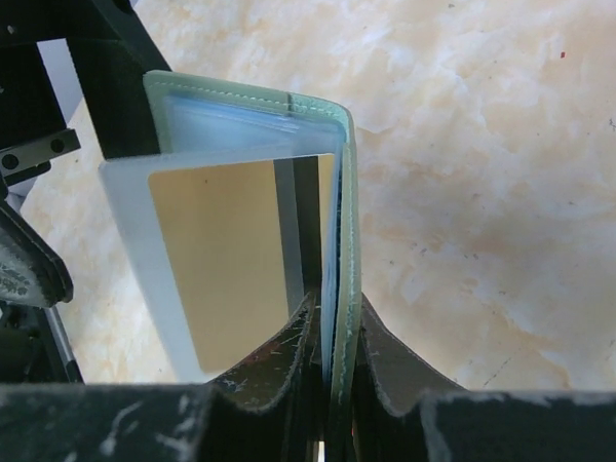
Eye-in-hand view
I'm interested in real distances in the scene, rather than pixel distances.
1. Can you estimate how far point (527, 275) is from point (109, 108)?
about 0.188 metres
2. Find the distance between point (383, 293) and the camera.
about 0.240 metres
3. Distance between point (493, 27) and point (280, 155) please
about 0.182 metres
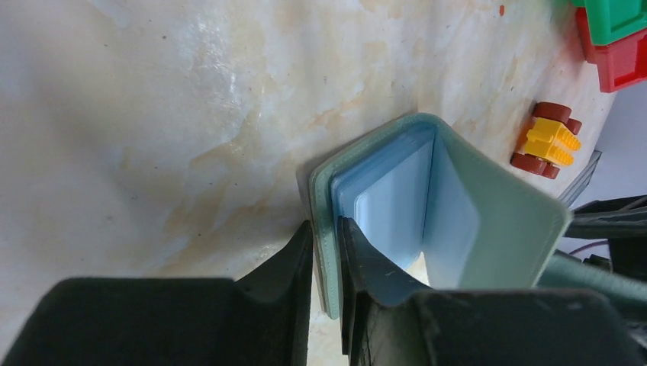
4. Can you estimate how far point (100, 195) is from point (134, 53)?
about 0.040 metres
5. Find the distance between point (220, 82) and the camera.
about 0.100 metres
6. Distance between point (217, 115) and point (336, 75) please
about 0.050 metres
